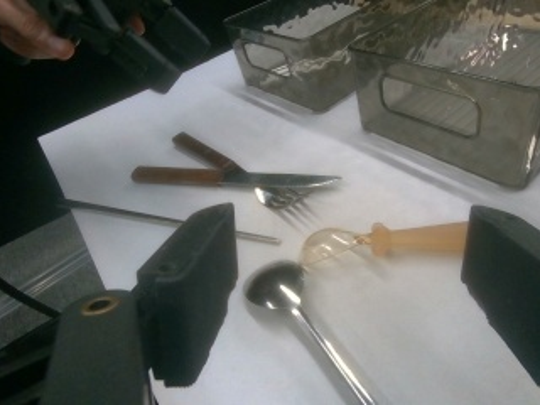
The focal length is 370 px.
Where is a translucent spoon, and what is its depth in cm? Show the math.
Position in the image: (439, 238)
Edge pixels: (381, 224), (384, 255)
Size in the image = sqrt((384 - 381)^2 + (255 - 224)^2) = 31 px
True size ≈ 1.9 cm
Depth = focal length * true size / size in the image = 370 * 1.9 / 31 = 22.7 cm
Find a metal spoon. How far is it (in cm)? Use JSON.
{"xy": [275, 282], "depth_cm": 21.9}
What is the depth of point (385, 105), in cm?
29.3
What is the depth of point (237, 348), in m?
0.21
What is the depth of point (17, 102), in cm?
110.2
